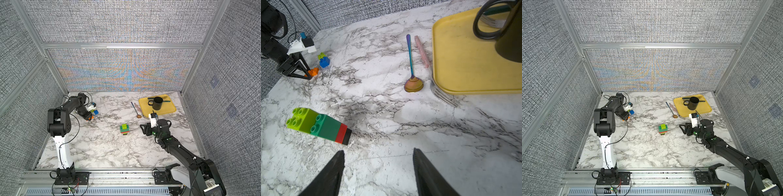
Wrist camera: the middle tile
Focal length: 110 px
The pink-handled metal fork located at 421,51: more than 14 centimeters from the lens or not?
yes
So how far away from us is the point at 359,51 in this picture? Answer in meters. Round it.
0.40 meters
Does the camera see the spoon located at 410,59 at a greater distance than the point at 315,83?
no
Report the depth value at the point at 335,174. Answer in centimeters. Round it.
7 centimeters
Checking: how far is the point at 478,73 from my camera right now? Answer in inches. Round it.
9 inches
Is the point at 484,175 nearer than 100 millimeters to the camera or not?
no
